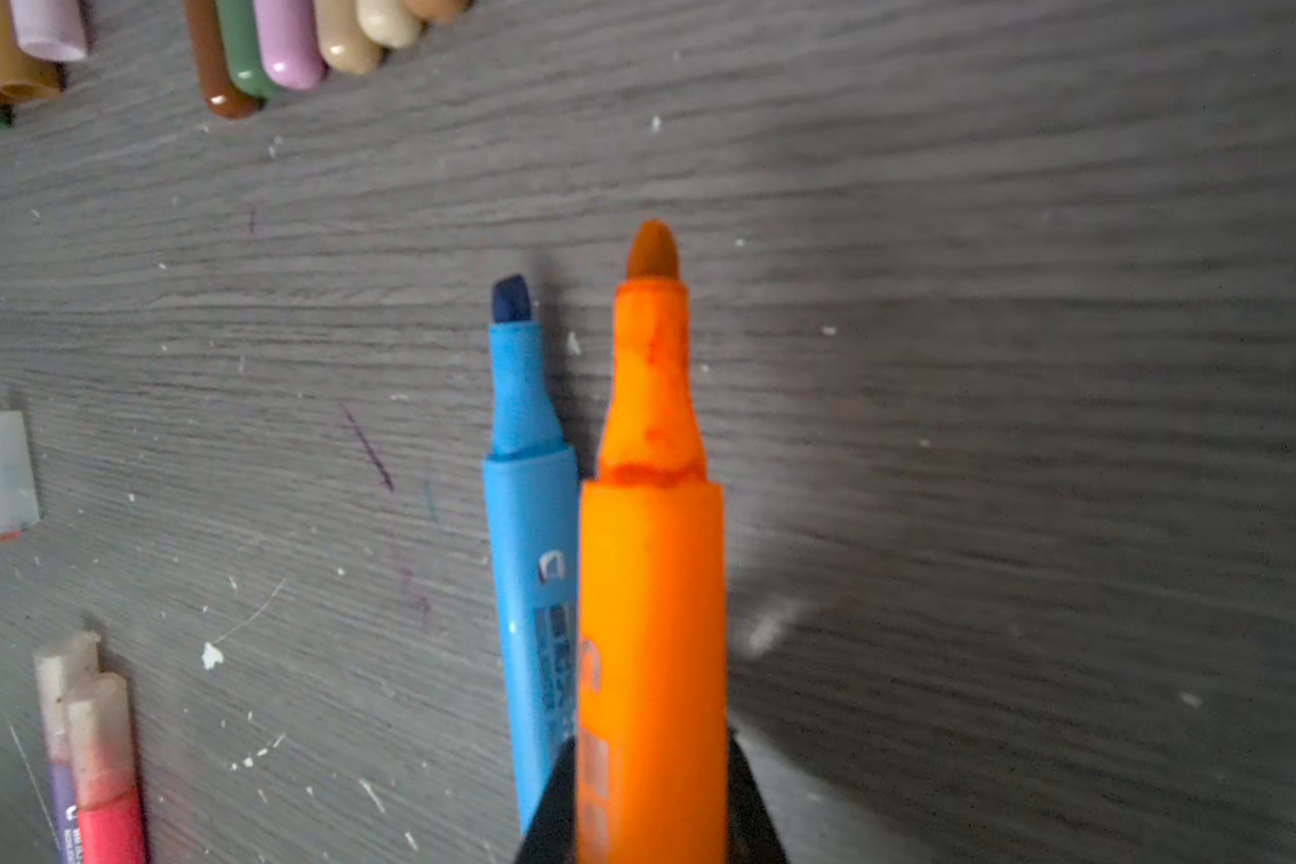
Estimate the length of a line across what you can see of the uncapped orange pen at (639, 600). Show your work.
Physical span: about 1.4 cm
Opposite edges: (578, 600), (725, 600)
Apparent span = 725 - 578 = 147 px
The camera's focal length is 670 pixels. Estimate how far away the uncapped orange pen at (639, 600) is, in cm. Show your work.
Distance from the camera = focal length * physical span / apparent span = 670 * 1.4 / 147 = 6.4 cm
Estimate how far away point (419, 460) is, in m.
0.130
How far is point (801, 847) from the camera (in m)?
0.102
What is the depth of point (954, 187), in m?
0.080
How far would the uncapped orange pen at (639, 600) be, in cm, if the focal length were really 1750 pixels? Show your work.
Distance from the camera = focal length * physical span / apparent span = 1750 * 1.4 / 147 = 16.7 cm
